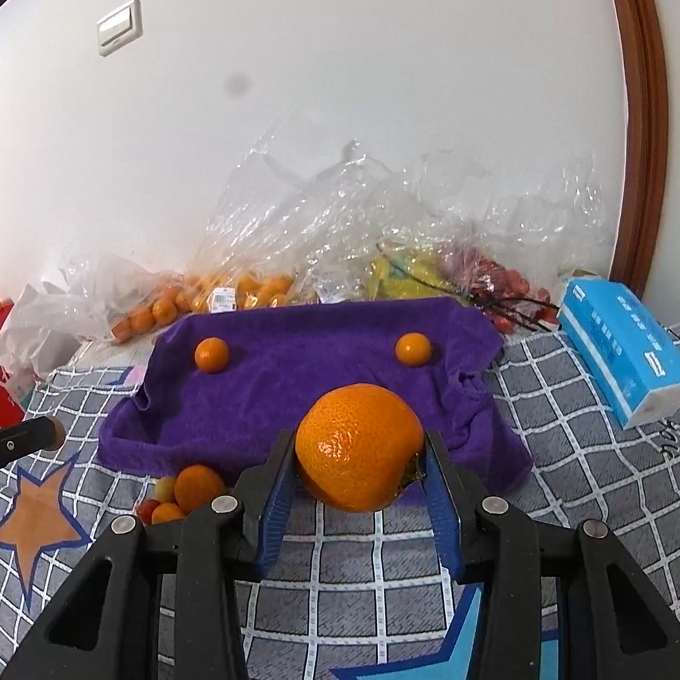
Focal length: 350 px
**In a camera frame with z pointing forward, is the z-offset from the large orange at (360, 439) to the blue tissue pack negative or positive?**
Positive.

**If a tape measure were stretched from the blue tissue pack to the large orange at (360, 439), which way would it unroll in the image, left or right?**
Left.

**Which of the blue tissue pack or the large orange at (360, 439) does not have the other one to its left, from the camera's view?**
The large orange.

